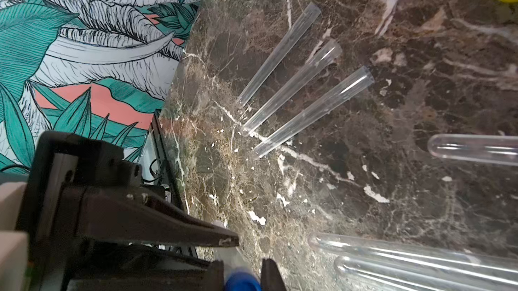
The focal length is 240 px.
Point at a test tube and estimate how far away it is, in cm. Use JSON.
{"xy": [311, 12], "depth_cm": 25.3}
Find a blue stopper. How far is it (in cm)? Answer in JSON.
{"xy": [243, 287], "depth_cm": 8.8}
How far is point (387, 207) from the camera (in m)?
0.17
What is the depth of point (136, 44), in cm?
60.1
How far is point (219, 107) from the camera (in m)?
0.39
